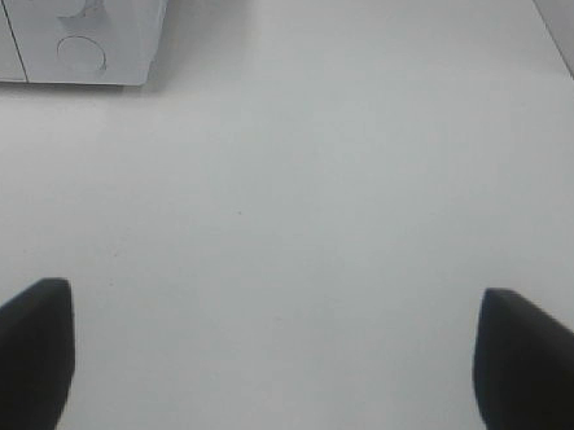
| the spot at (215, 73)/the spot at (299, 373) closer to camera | spot at (299, 373) |
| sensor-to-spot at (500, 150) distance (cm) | 49.9 |
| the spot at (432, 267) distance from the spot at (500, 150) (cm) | 13.1 |
